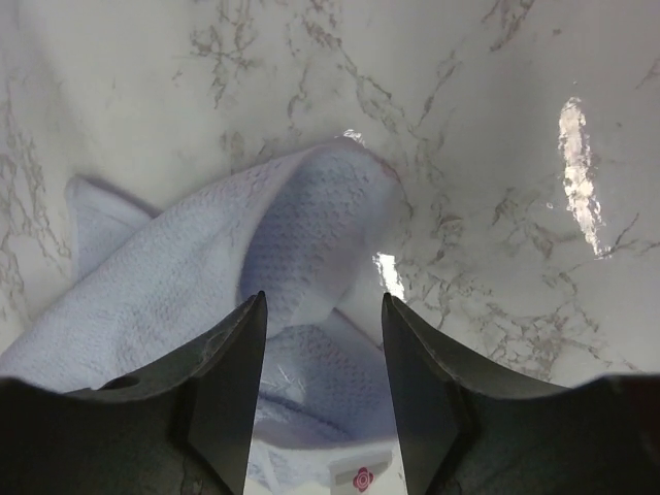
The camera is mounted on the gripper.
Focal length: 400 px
Query: In this picture, how far from the camera is the spot at 298,110?
[1] 16 centimeters
[2] 8 centimeters
[3] 4 centimeters
[4] 33 centimeters
Result: [1]
Query: What distance separates the spot at 575,151 from the camera?
[1] 13 centimeters
[2] 2 centimeters
[3] 7 centimeters
[4] 4 centimeters
Result: [1]
Query: What distance is the spot at 235,199 from the camera at?
[1] 23 centimeters
[2] 15 centimeters
Result: [2]
Query: How far does the camera sit from the spot at 632,94?
[1] 4 centimeters
[2] 12 centimeters
[3] 7 centimeters
Result: [2]
